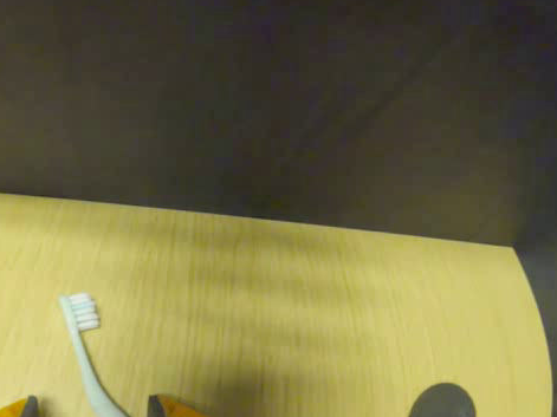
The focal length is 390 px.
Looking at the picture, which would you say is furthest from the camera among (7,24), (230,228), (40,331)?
(230,228)

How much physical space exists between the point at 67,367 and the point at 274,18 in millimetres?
157

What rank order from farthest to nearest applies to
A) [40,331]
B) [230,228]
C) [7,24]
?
[230,228] > [40,331] > [7,24]

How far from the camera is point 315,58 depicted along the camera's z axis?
126 millimetres

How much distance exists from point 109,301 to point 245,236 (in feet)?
0.254

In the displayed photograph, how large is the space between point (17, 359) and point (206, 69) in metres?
0.143

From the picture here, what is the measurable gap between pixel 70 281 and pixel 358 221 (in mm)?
155

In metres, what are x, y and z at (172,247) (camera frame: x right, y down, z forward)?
(-0.050, 0.020, 0.178)

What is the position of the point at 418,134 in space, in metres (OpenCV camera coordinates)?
(0.064, -0.036, 0.162)

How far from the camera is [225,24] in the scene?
0.363 ft

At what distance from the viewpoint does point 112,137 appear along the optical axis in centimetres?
15.1

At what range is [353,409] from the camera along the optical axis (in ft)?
0.483

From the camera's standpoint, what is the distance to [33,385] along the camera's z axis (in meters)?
0.109

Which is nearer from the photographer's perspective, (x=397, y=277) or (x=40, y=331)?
(x=40, y=331)

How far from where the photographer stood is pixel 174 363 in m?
0.137

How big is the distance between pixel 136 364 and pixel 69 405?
3.2 centimetres

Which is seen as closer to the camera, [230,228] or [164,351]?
[164,351]

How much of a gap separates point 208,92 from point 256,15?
0.040 metres

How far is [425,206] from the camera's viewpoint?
20.9 cm

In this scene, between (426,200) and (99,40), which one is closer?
(99,40)

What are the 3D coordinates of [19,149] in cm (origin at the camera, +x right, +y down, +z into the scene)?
(-11.3, -3.5, 14.7)

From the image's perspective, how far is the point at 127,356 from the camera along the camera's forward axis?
13.2cm

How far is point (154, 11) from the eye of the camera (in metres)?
0.102
